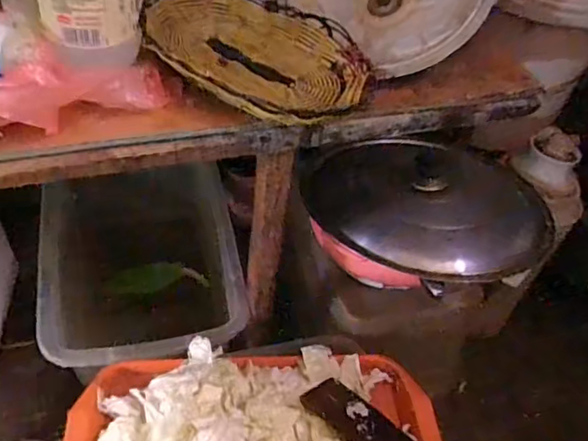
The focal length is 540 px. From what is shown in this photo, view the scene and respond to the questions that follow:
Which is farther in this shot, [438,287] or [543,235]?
[543,235]

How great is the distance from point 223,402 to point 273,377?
0.244ft

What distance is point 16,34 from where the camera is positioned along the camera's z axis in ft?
1.395

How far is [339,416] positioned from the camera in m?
0.619

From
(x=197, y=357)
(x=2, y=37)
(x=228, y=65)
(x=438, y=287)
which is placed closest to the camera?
(x=2, y=37)

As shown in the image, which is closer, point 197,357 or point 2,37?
point 2,37

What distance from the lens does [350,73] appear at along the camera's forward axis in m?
0.497

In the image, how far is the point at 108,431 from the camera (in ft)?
1.906

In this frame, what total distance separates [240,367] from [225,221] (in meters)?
0.211

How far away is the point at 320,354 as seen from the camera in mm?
689

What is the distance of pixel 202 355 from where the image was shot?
2.140 ft

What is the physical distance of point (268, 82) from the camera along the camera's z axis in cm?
48.7

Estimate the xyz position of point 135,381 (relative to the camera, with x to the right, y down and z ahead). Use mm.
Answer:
(-192, 194, 646)

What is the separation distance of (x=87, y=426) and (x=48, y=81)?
389mm

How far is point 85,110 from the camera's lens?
443 millimetres

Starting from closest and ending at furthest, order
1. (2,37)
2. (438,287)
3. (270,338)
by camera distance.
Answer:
(2,37), (438,287), (270,338)

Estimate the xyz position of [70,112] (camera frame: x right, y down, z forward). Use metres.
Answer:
(-0.187, -0.090, 0.438)

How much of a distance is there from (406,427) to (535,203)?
1.066 feet

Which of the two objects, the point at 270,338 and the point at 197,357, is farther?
the point at 270,338

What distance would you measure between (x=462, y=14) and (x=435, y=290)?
282 millimetres

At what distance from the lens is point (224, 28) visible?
1.743ft

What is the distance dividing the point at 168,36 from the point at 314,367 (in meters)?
0.423

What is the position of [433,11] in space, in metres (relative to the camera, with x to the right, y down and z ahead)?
(0.140, -0.211, 0.541)
